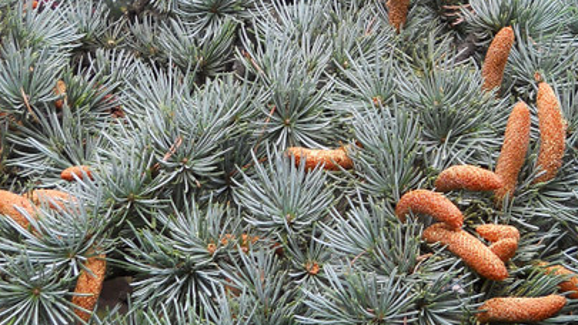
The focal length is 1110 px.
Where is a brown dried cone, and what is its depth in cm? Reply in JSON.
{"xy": [514, 148], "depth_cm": 58.9}
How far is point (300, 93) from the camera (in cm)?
65.8
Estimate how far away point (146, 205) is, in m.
0.615
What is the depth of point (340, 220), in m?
0.590
